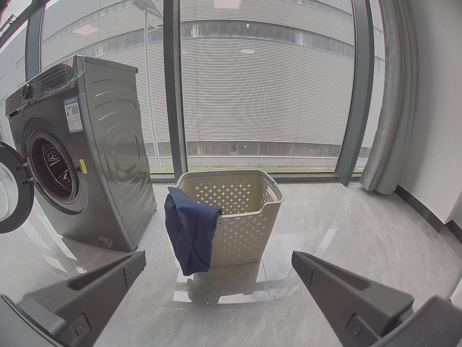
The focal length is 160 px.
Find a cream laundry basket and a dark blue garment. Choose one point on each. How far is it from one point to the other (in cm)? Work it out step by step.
Cream laundry basket: at (250, 226), depth ≈ 52.2 cm
Dark blue garment: at (190, 231), depth ≈ 43.8 cm
Difference in the image plane ≈ 19.6 cm
Depth difference = 52.2 - 43.8 = 8.4 cm
Total distance = sqrt(difference in the image plane^2 + depth difference^2) = sqrt(19.6^2 + 8.4^2) = 21.3 cm
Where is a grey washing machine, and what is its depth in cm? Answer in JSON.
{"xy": [86, 146], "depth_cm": 41.5}
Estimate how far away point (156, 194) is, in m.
1.15
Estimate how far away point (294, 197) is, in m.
1.09
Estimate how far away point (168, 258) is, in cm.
66.4
